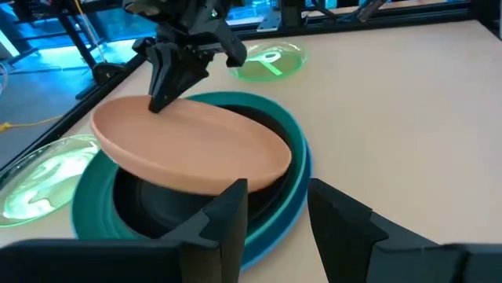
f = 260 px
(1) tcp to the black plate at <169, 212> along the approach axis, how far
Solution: Roughly 0.113 metres.
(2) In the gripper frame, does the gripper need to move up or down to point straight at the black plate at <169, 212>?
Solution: Down.
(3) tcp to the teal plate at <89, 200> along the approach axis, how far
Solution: Roughly 0.136 metres.
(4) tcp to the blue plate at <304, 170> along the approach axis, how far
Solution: Roughly 0.124 metres.
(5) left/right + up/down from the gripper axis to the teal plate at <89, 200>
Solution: 0.186 metres to the left, then 0.093 metres down.
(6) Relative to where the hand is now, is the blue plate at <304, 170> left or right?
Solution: Right.
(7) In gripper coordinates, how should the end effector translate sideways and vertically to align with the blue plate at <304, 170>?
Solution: 0.039 metres to the right, then 0.051 metres down.
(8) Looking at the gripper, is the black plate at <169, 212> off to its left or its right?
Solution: Left.
